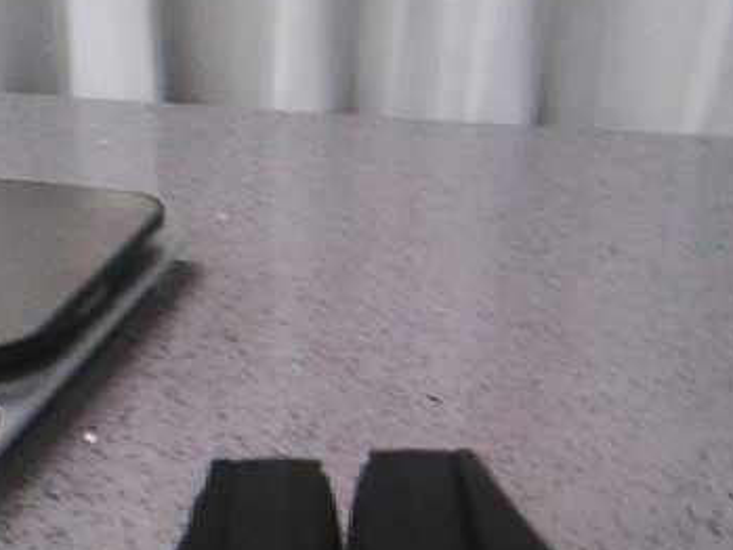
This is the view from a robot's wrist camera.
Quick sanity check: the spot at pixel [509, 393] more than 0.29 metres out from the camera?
Yes
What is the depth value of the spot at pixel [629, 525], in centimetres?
Maybe 31.8 centimetres.
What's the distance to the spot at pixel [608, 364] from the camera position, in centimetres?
The camera is 40.8 centimetres from the spot at pixel [608, 364].
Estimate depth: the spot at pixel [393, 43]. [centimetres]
The camera is 72.1 centimetres from the spot at pixel [393, 43].
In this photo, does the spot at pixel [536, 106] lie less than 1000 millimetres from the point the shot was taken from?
Yes
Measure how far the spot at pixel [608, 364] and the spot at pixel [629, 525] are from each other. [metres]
Somewhere around 0.100 metres.
